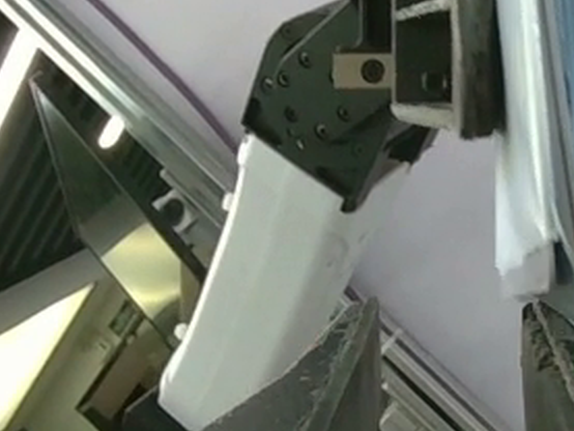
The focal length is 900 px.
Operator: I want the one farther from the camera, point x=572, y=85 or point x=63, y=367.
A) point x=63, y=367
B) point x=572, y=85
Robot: A) point x=63, y=367
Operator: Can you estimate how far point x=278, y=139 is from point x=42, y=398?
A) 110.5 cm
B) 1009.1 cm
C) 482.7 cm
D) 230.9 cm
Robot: C) 482.7 cm
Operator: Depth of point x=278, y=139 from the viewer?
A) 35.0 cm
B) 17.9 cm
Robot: A) 35.0 cm
